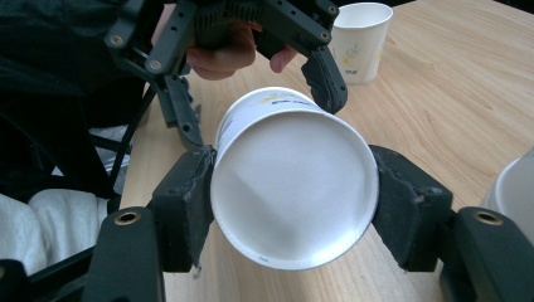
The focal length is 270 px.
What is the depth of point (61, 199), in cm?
32.6
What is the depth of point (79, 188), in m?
0.383
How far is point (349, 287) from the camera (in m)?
0.196
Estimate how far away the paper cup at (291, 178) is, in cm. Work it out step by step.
Physical size ≈ 4.7 cm
Edge pixels: (242, 252), (333, 115)
Size in the image = sqrt((333 - 242)^2 + (252 - 115)^2) = 164 px
Distance from the camera = focal length * physical size / size in the image = 270 * 4.7 / 164 = 7.7 cm
